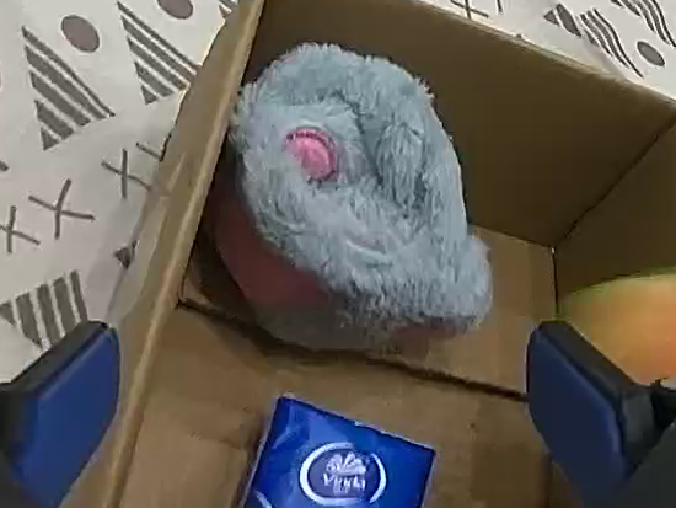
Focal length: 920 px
Query: Which side of the image, left or right, is farther from the cardboard box at (584, 174)?
Result: left
Query: Sweeping a ruler's edge bottom-to-top across the picture, which object does it meet first, the grey plush toy or the blue tissue pack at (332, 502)?
Result: the blue tissue pack
Query: Were the photo printed and hung upside down on a wall, which of the grey plush toy or the blue tissue pack would be seen nearer the floor?
Result: the grey plush toy
